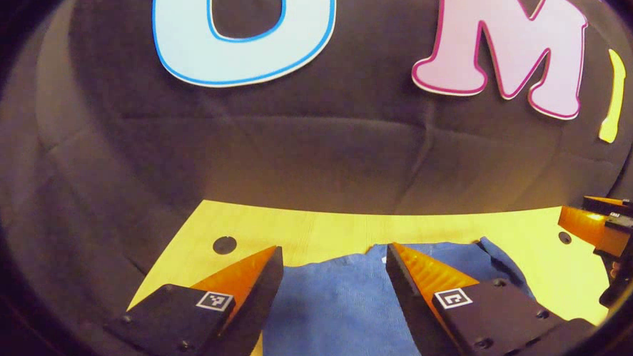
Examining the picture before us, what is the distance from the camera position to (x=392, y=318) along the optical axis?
27.7cm

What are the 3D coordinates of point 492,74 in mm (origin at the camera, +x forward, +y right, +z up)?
(212, 238, 159)

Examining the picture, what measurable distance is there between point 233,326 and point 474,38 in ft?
1.200

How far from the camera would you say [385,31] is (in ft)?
0.664

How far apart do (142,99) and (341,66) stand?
33.5 cm

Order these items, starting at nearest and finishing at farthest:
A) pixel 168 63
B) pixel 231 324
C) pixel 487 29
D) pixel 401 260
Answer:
1. pixel 231 324
2. pixel 401 260
3. pixel 487 29
4. pixel 168 63

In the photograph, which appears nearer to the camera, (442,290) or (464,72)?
(442,290)

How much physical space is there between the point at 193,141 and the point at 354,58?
29.8cm

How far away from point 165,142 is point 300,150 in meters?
0.260

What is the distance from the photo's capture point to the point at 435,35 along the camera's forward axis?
19.3 cm

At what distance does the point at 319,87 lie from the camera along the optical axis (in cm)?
26.9

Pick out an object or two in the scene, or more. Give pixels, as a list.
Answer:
- wooden table (317,231)
- blue garment (337,321)

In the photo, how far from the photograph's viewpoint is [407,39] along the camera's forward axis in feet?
0.673

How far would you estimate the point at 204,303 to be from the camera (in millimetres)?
71

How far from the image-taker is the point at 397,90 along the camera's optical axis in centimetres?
25.8

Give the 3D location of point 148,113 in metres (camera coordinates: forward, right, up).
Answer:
(0.308, -0.298, 0.123)

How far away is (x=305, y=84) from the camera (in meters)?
0.268

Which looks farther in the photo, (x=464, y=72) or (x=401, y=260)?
(x=464, y=72)
